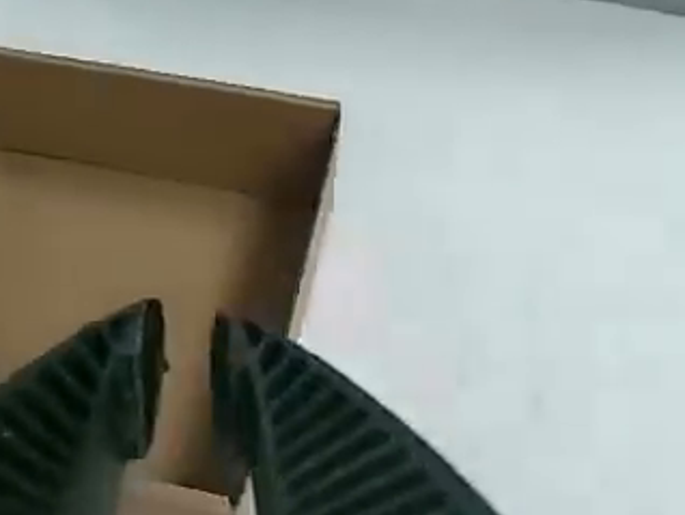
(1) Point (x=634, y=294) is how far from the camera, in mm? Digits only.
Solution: 375
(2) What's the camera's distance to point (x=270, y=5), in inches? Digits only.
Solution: 18.9
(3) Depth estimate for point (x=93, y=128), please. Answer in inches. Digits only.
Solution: 14.7
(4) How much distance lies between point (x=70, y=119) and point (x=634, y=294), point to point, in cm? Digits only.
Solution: 22.4
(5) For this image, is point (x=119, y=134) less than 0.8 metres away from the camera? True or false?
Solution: True.
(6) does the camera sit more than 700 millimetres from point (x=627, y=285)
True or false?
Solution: False.
